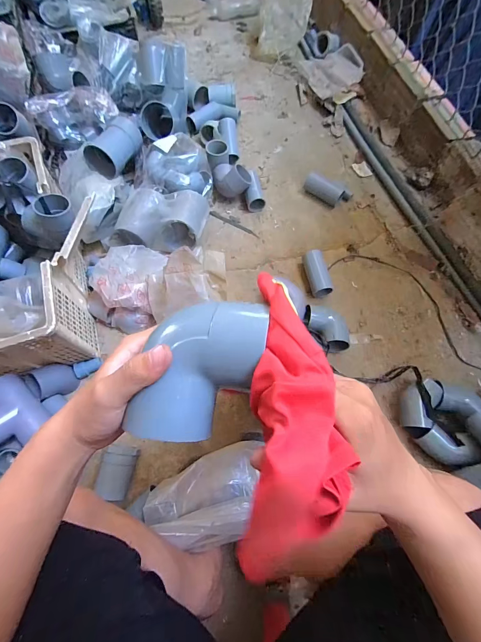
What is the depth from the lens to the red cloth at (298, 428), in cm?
17.7
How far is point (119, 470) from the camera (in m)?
0.58
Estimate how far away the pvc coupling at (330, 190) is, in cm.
92.4
